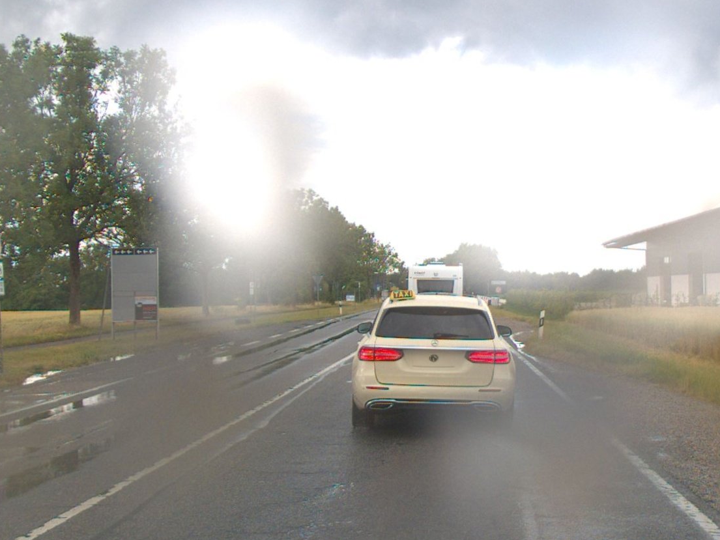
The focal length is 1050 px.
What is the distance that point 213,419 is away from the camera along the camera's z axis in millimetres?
12703

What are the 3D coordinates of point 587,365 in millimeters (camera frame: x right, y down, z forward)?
(4822, 1929, 21998)

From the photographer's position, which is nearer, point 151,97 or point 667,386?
point 667,386

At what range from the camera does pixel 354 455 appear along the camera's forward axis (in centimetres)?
1047

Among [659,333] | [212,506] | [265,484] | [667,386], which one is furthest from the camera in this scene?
[659,333]

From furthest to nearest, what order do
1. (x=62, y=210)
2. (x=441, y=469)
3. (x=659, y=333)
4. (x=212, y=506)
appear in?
(x=62, y=210) > (x=659, y=333) > (x=441, y=469) > (x=212, y=506)

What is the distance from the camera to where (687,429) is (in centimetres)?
1256

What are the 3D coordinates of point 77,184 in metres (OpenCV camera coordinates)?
(-14.02, -4.07, 54.27)

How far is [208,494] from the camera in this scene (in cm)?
804

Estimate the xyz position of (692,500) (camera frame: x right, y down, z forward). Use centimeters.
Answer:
(247, 164, 763)

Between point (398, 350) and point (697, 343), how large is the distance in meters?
20.7

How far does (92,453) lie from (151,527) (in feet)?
11.9

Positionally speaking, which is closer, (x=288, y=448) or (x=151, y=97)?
(x=288, y=448)

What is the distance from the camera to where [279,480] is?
8628 mm

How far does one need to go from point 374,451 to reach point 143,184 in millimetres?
43902

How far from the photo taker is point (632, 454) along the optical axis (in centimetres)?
986

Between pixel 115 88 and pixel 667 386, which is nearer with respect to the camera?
pixel 667 386

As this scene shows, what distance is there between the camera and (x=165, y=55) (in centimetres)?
5248

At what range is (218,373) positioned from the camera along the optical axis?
2083 cm

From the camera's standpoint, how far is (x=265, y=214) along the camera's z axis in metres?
81.1

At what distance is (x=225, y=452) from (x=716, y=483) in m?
4.51

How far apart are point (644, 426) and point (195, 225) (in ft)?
167

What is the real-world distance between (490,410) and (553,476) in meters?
2.01
